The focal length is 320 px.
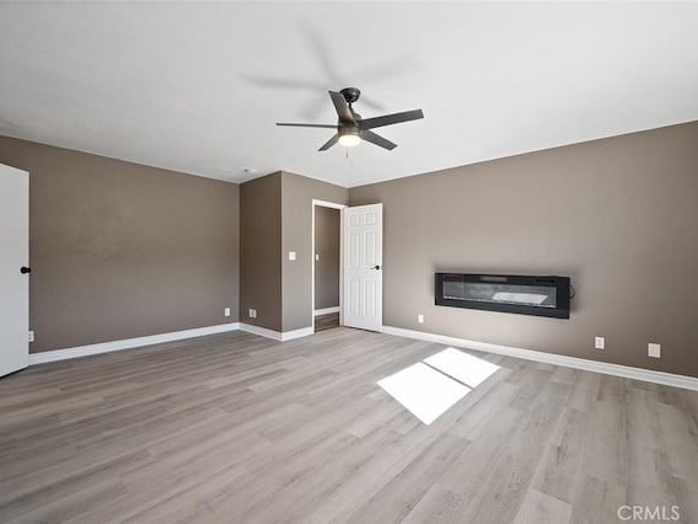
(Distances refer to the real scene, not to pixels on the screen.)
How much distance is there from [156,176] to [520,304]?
5.32 meters

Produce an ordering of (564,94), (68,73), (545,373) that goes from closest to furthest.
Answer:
(68,73), (564,94), (545,373)

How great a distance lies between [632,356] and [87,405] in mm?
5239

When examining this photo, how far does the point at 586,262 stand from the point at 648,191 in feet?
2.90

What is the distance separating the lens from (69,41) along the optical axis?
1954 mm

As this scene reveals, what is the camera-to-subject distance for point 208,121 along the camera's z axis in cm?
314

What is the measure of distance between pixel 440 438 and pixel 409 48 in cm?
260

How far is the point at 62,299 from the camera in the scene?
3.79 m

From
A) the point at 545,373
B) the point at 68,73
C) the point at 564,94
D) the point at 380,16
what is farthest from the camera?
the point at 545,373

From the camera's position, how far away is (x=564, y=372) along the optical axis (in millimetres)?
3672

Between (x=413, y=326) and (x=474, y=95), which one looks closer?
(x=474, y=95)

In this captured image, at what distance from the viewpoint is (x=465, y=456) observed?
6.71 feet

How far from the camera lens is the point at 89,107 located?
2.80m

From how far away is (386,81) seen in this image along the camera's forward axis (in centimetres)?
248

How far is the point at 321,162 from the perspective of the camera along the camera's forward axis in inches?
177

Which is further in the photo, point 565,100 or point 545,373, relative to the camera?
point 545,373

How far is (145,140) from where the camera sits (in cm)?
363

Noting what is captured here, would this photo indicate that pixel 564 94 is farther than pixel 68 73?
Yes

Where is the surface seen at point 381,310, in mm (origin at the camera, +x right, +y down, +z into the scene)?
(521, 806, 5422)

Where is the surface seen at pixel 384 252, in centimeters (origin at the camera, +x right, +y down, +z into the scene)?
(57, -16, 547)

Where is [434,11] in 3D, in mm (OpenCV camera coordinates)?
(466, -1384, 1822)

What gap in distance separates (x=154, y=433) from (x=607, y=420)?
3357 mm

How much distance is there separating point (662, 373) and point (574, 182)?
214 centimetres
